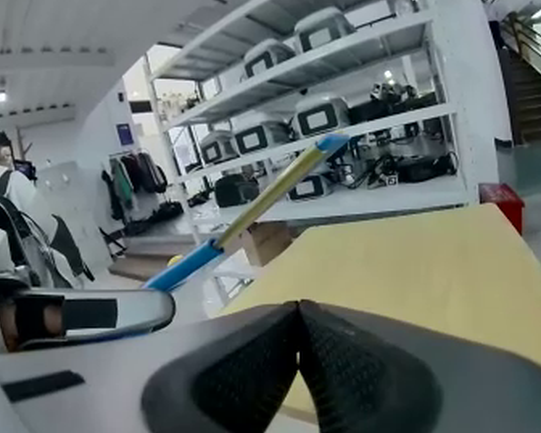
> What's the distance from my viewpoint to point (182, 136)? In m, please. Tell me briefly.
6.13 m from the camera.
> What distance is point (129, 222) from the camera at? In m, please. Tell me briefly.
Looks like 4.30 m.
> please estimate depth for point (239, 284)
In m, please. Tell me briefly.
Roughly 2.16 m.
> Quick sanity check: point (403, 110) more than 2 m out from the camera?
No
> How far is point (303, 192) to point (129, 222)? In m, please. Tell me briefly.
3.94 m or so.
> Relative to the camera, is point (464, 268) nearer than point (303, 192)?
Yes
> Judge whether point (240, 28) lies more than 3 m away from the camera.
No
